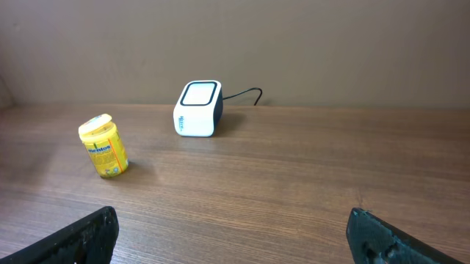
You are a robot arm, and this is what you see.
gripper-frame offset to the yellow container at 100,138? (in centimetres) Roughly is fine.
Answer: 22 cm left; 10 cm down; 27 cm forward
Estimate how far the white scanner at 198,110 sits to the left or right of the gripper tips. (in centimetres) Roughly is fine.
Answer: 7 cm left
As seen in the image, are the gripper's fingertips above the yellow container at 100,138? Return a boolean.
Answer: false
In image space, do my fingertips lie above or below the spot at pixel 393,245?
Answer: above
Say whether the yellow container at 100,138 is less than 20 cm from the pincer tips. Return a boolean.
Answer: false
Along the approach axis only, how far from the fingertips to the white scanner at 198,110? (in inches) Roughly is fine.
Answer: 16 in
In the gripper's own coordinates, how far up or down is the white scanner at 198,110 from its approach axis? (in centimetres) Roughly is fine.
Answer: 10 cm down
